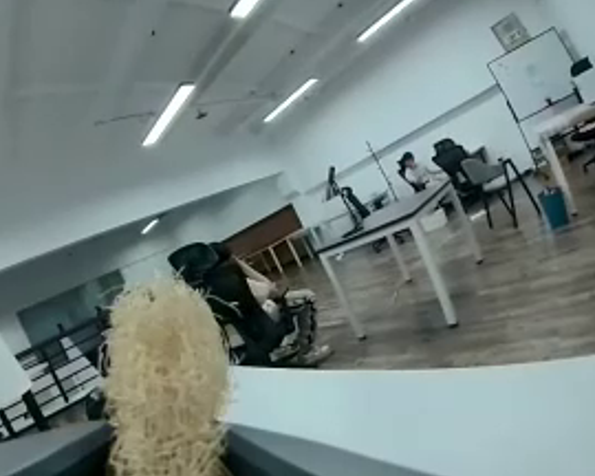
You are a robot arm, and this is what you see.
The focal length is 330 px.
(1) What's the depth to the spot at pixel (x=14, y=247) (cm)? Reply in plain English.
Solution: The spot at pixel (x=14, y=247) lies at roughly 328.4 centimeters from the camera.
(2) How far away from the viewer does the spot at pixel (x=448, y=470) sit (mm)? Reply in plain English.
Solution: In camera coordinates, the spot at pixel (x=448, y=470) has a depth of 274 millimeters.
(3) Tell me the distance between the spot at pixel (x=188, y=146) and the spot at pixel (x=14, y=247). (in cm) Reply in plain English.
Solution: The spot at pixel (x=188, y=146) and the spot at pixel (x=14, y=247) are 348.5 centimeters apart.
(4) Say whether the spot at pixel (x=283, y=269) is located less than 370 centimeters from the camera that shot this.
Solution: no
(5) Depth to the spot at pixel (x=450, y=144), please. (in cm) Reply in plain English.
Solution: Measured from the camera, the spot at pixel (x=450, y=144) is 478.9 centimeters away.
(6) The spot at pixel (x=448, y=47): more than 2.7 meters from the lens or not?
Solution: yes
